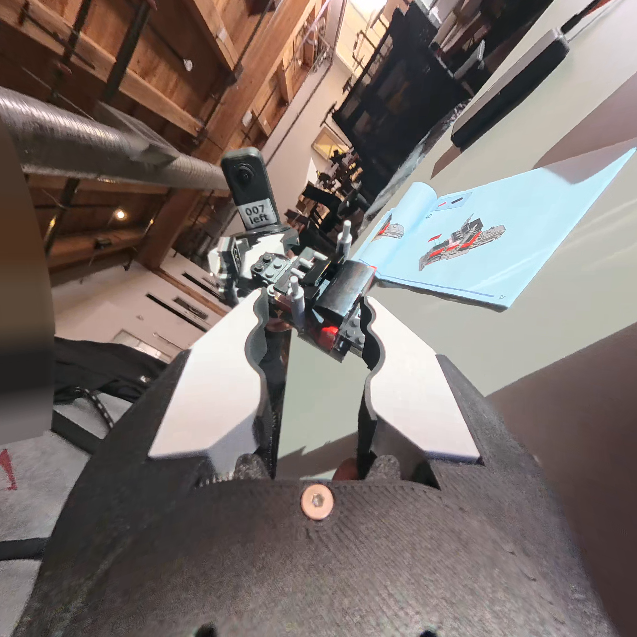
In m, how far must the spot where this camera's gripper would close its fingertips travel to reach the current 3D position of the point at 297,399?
0.23

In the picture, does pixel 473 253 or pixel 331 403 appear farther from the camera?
pixel 331 403

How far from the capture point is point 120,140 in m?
2.38

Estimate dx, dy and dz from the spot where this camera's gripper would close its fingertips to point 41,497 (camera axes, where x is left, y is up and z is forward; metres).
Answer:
(0.217, -0.156, 0.058)

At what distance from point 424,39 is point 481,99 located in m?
0.83

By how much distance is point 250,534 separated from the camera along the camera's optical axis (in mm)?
46

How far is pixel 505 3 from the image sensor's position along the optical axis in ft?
2.69

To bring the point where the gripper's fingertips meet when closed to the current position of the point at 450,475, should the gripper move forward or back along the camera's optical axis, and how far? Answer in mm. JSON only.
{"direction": "back", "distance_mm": 94}

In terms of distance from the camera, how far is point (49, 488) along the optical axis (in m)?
0.22

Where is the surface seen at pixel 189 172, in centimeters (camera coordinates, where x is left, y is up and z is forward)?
(181.2, 205.6, 376.8)

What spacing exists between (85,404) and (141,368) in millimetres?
86

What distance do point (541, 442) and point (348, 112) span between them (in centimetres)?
153.1

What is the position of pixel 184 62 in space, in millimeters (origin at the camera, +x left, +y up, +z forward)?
(1788, 3405, 3560)

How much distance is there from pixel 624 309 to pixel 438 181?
1.076ft

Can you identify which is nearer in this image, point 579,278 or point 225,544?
point 225,544

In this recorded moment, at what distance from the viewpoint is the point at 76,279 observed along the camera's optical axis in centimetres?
402.1

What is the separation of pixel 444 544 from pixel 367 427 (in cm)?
3.1

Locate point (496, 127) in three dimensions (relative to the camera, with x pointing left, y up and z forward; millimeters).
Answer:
(-218, 234, 329)

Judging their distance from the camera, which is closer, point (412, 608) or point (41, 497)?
point (412, 608)

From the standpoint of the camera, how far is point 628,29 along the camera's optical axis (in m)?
0.23

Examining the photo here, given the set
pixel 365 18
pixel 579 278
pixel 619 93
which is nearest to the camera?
pixel 579 278

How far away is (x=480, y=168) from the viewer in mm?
301

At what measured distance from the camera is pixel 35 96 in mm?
2285

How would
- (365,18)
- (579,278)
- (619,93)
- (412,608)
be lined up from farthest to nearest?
(365,18)
(619,93)
(579,278)
(412,608)

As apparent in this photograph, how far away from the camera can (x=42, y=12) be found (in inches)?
72.41

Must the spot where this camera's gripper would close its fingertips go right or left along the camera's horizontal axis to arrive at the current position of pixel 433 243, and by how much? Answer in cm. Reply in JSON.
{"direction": "right", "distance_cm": 12.5}

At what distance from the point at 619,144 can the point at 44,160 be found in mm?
2805
